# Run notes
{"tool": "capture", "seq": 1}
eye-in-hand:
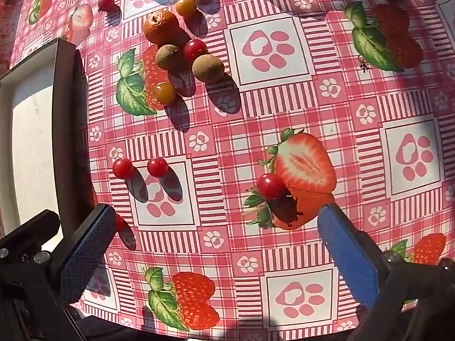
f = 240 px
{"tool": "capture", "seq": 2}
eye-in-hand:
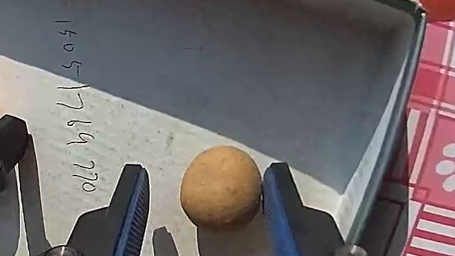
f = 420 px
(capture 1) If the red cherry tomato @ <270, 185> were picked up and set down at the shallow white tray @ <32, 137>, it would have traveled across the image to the left.
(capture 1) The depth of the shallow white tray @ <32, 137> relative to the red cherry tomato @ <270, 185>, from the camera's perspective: farther.
